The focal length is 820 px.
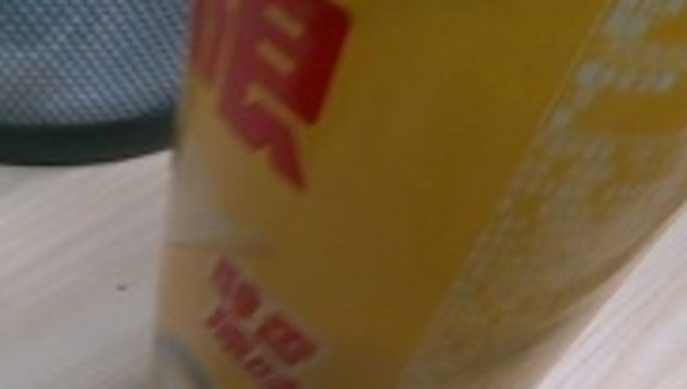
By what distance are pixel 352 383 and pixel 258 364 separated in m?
0.015

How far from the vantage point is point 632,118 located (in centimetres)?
8.7

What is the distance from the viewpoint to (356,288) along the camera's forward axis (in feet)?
0.341

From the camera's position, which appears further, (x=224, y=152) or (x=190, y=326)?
(x=190, y=326)

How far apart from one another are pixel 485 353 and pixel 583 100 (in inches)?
1.65

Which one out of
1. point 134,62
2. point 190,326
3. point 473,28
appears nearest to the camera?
point 473,28

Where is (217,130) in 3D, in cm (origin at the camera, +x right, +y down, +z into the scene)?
(-1.6, -0.8, 10.4)

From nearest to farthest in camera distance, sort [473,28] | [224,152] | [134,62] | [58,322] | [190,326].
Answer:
[473,28] < [224,152] < [190,326] < [58,322] < [134,62]

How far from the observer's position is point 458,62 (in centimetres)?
8.3

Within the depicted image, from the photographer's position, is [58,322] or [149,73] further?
[149,73]

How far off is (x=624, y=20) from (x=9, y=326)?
18.5 cm

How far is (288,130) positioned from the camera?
3.73 inches

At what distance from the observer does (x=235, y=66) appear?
0.317ft

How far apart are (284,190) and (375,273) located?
0.015 m

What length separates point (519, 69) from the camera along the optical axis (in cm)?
8.2

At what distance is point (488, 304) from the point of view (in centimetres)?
10.4

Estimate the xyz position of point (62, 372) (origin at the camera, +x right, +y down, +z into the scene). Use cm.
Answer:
(-7.5, 4.7, 20.8)

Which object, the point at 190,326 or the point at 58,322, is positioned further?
the point at 58,322

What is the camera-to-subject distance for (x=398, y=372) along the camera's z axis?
11.3 cm

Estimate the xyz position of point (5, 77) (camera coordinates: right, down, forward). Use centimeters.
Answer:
(-9.7, -3.3, 23.2)

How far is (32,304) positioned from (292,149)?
15.3 cm

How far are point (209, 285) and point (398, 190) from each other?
0.125ft

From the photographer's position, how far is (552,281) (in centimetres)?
10.4
